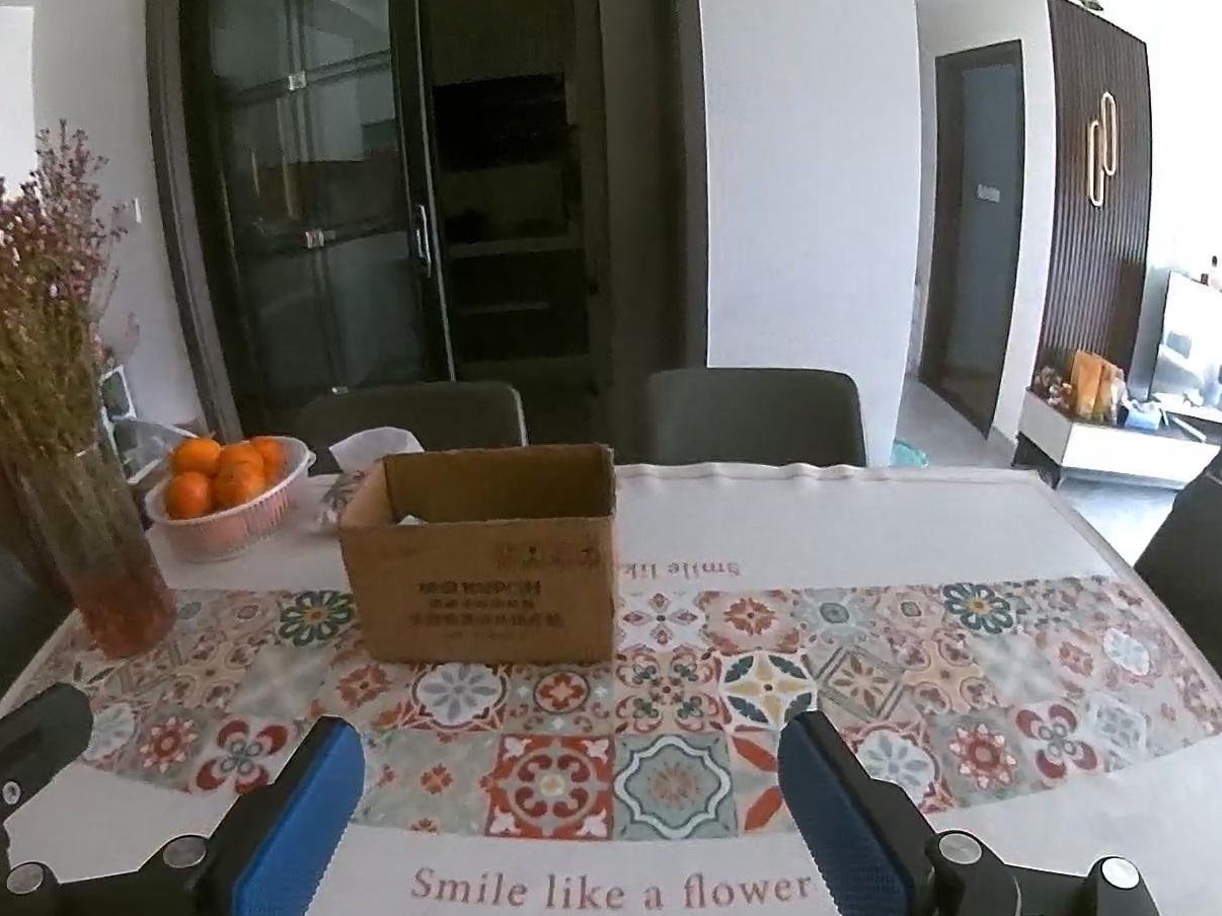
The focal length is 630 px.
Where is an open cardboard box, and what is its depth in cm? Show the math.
Position in the image: (481, 579)
Edges: (342, 556), (615, 554)
Span in pixels = sqrt((615 - 342)^2 + (556 - 554)^2) = 273 px
Real span: about 23.3 cm
Depth = focal length * real span / span in pixels = 630 * 23.3 / 273 = 53.8 cm
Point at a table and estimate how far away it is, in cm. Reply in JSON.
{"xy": [913, 504], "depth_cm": 77.7}
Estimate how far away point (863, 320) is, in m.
1.513
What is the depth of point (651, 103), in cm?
141.7
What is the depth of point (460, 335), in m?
1.872
